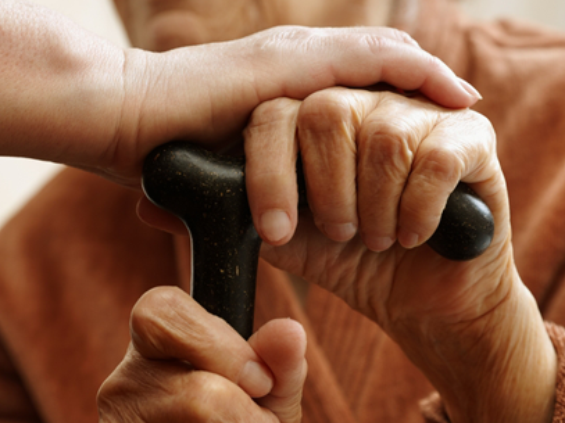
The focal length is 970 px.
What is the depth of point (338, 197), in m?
0.347
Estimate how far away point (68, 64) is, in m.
0.353
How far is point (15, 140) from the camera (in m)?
0.349
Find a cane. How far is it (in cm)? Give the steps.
Location: (236, 235)
Edges: (145, 193), (489, 243)
Size in the image = √((489 - 145)² + (243 - 193)²) = 348 px
Real size ≈ 12.5 cm
Depth = focal length × real size / size in the image = 970 × 12.5 / 348 = 34.8 cm
